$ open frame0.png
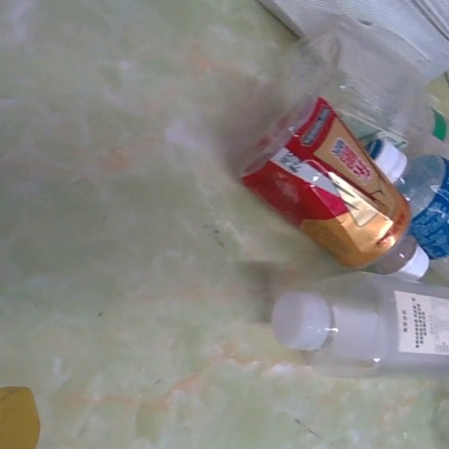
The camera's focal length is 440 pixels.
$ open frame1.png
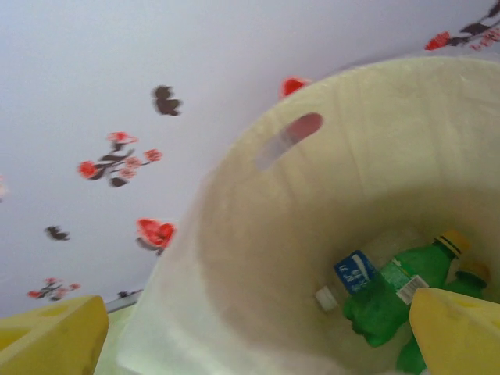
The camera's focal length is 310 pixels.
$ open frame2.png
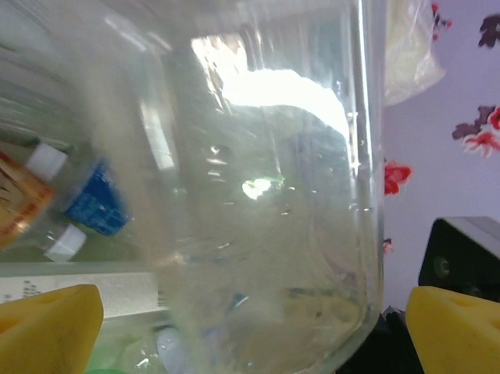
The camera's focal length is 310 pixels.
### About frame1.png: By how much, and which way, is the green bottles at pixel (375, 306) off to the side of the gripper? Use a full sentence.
The lateral offset of the green bottles at pixel (375, 306) from the gripper fingertips is 5.6 in right.

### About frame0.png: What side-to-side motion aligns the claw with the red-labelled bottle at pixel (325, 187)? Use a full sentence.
The left-right offset of the red-labelled bottle at pixel (325, 187) with respect to the end effector is 1.5 in right.

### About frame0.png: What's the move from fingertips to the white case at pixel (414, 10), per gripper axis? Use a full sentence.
Getting the fingertips onto the white case at pixel (414, 10) requires moving 4.0 in right, 2.7 in up and 10.0 in forward.

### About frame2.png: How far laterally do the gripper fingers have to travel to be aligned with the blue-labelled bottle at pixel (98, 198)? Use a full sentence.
To line the gripper up with the blue-labelled bottle at pixel (98, 198), it needs to move 5.1 in left.

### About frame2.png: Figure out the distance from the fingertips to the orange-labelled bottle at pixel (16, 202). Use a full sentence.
The straight-line distance between the gripper tips and the orange-labelled bottle at pixel (16, 202) is 7.8 in.

